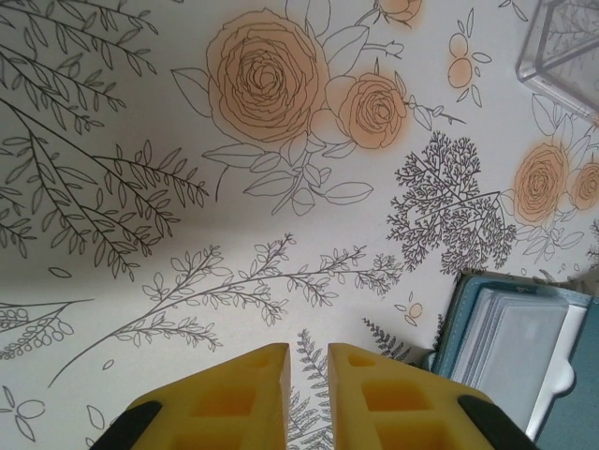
Q1. How far is it from the spot at pixel 233,393 over to the spot at pixel 582,204?
A: 370 millimeters
B: 216 millimeters
A1. B

Q2. Roughly how far is the spot at pixel 543,255 from the spot at pixel 314,91 in the actual scene?
A: 665 millimeters
B: 159 millimeters
C: 1360 millimeters
D: 325 millimeters
A2. B

Q3. Which sits further from the lens, the spot at pixel 108,22 or the spot at pixel 460,381?
A: the spot at pixel 108,22
B: the spot at pixel 460,381
A3. B

Q4. Can you tell how far the spot at pixel 314,91 is from the camera?
A: 121 millimeters
B: 228 millimeters
A4. A

Q5. how far is it the spot at pixel 460,381 to the spot at pixel 108,22
A: 200 millimeters
B: 397 millimeters
A5. A

Q6. Compute the depth of the spot at pixel 582,204 in camera coordinates.
A: 340 millimeters
B: 199 millimeters
A6. B

Q7. What distance separates the spot at pixel 233,393 from the camera?
A: 71 millimeters
B: 32 millimeters
A7. A

Q8. What distance is the spot at pixel 579,292 from the camera at?
A: 207 millimeters
B: 124 millimeters
A8. A

